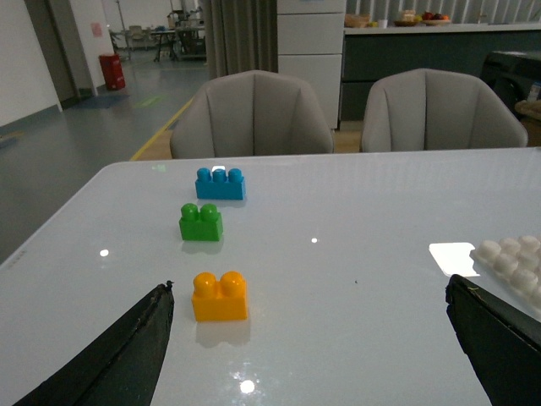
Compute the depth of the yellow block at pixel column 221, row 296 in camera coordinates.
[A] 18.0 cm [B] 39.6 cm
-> B
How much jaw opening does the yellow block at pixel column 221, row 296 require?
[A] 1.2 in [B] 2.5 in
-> B
